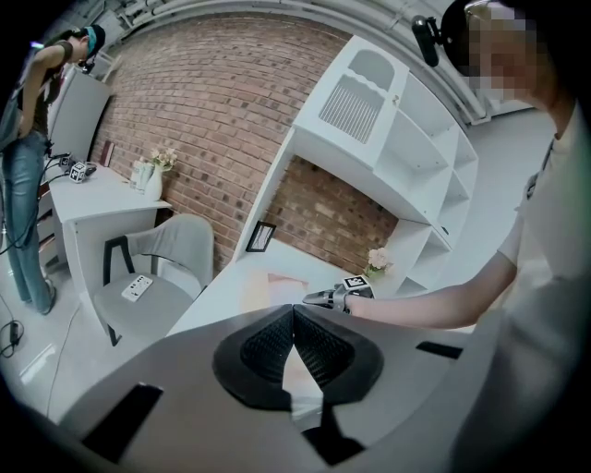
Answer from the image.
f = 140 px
front-most of the spot at 257,279, the spot at 166,186: the spot at 257,279
3D distance between the spot at 259,138 and the spot at 378,156: 60.0 centimetres
depth to the spot at 259,138: 65.4 centimetres
the spot at 277,199 distance from viewpoint: 73.9 centimetres
the spot at 188,170 camera range: 67.3 centimetres
closer to viewer the spot at 378,156 vs the spot at 214,213: the spot at 378,156
